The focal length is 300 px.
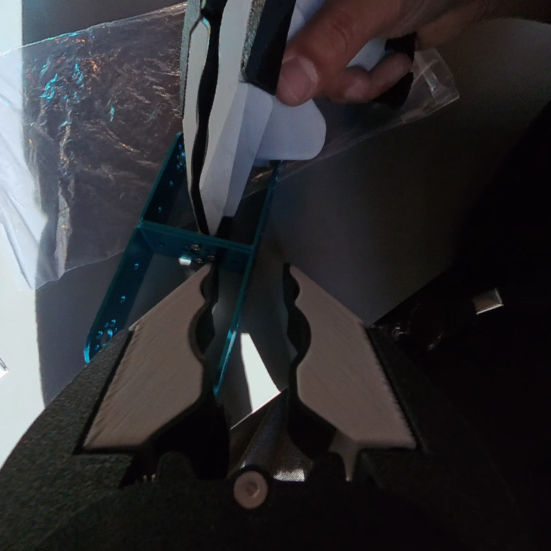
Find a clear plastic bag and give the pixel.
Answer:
(83, 153)

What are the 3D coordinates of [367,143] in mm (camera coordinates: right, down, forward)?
(58, -83, 202)

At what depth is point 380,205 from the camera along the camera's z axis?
185 mm

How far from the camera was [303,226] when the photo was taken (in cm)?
17.3

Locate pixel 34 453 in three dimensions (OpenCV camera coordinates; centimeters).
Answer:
(-4.9, 3.6, 5.5)

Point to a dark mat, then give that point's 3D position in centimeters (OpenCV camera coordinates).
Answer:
(381, 228), at (6.0, -2.6, 17.9)

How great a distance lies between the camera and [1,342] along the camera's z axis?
13.1 centimetres

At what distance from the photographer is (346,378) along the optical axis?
7.7 centimetres

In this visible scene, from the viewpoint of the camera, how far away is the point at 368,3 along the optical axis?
13.1 cm

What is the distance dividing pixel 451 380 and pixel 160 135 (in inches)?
8.20

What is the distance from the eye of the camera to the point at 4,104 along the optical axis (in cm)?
18.5

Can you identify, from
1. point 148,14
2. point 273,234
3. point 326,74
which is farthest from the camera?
point 148,14

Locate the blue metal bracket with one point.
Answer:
(165,185)

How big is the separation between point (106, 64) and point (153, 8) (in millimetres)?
67

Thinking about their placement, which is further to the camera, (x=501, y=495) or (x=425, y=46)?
(x=425, y=46)

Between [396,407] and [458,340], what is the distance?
0.069 meters

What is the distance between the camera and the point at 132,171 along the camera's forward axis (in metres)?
0.175

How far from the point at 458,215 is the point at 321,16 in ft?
0.417

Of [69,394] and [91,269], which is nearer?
[69,394]

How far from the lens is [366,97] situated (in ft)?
0.570
